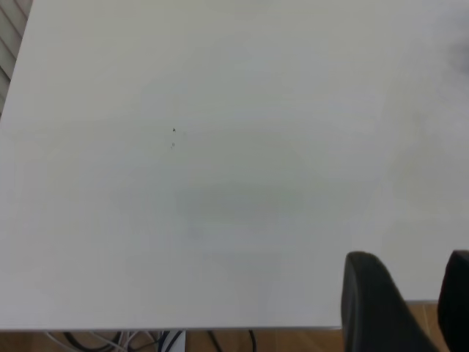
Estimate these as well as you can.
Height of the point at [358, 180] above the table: 0 cm
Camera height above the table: 47 cm
